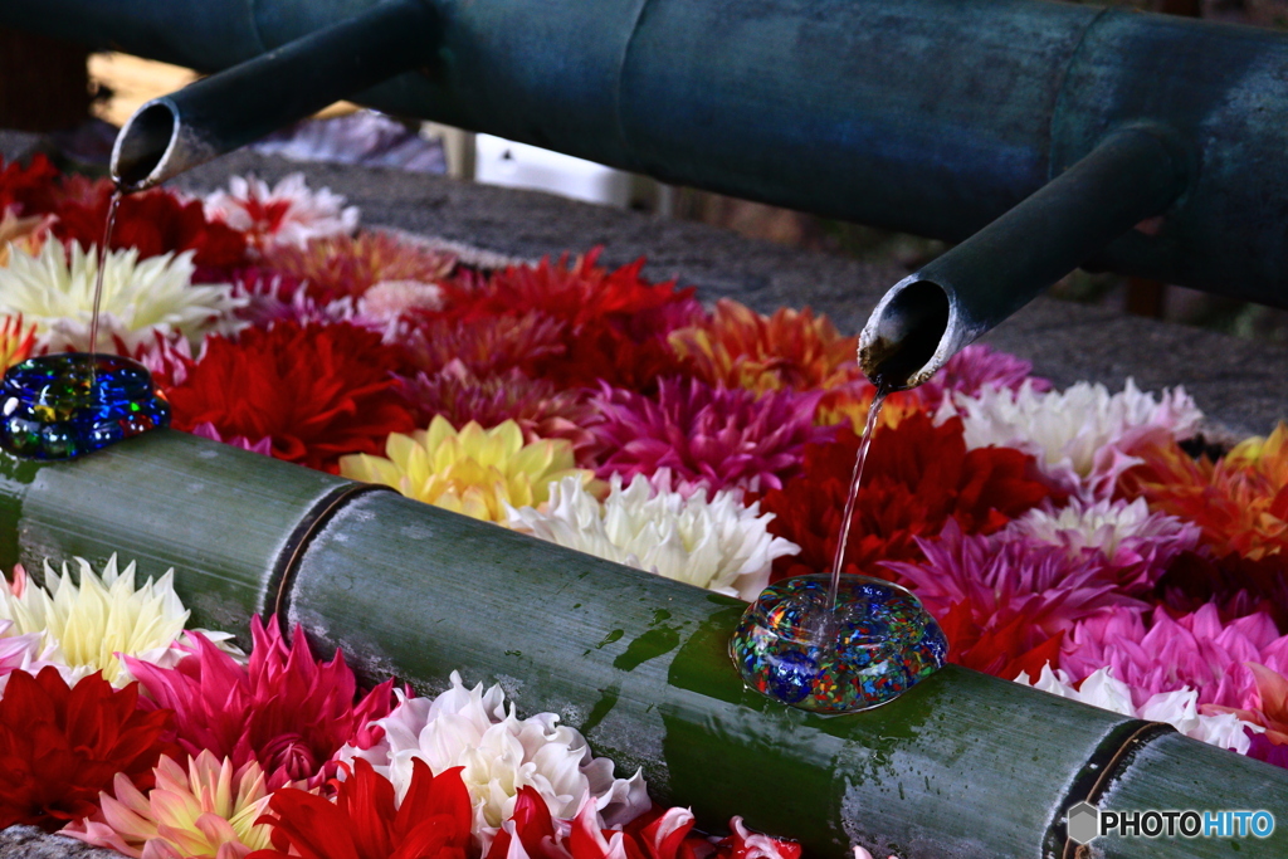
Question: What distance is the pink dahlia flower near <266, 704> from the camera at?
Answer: ~81.3 cm

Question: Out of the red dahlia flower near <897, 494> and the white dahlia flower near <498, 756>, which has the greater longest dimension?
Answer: the red dahlia flower

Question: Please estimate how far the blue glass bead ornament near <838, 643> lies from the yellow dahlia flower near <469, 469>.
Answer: ~28.5 cm

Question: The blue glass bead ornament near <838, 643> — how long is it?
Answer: ~8.2 cm

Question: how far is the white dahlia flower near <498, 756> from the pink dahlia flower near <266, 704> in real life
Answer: ~11.2 cm

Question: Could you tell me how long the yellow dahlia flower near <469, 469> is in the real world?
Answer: ~12.5 cm

